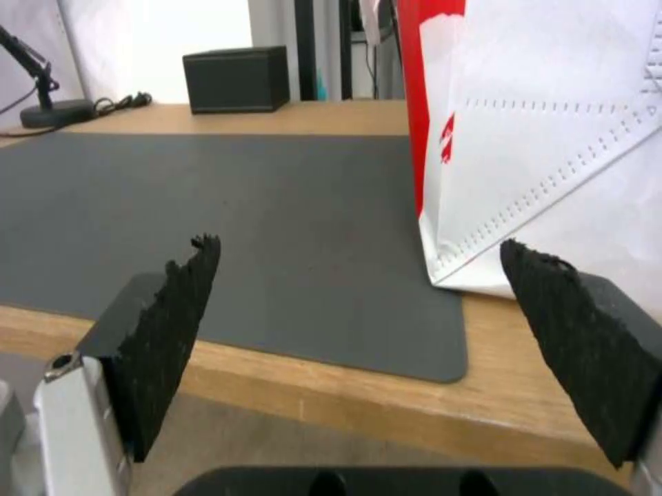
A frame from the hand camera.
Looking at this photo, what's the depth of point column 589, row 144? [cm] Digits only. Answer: 18.2
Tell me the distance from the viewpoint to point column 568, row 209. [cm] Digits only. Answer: 19.6
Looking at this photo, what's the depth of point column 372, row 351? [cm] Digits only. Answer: 21.3
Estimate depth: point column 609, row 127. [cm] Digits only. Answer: 17.6
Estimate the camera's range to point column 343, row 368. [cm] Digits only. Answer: 20.5
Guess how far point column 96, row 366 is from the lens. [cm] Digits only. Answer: 6.9
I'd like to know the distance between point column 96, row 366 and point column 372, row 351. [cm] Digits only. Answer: 16.5
